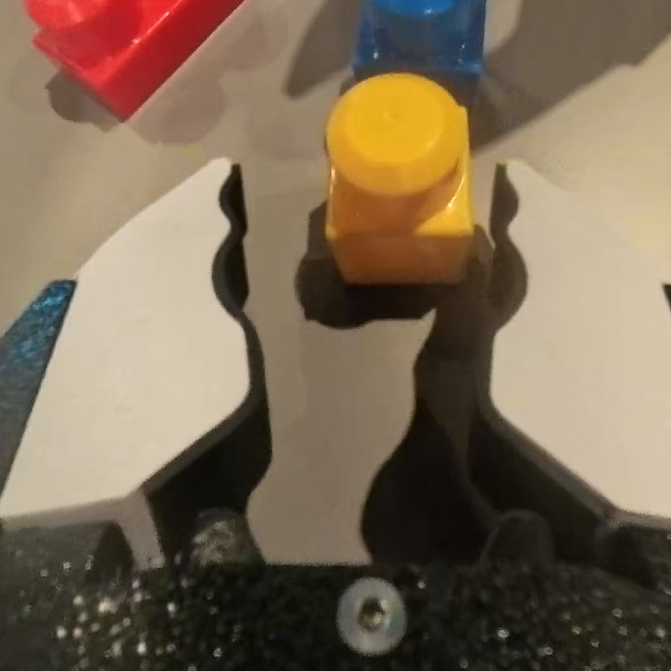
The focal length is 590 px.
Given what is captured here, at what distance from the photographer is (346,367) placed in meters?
0.157

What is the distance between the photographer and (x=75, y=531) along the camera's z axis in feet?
0.219

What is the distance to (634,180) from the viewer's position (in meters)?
0.154

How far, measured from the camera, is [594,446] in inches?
2.78

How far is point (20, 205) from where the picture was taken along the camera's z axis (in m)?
0.179

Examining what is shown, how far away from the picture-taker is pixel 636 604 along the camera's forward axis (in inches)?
2.20

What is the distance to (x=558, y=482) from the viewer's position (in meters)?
0.069

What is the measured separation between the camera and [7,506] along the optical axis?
6.8 centimetres

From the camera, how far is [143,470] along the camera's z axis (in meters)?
0.071
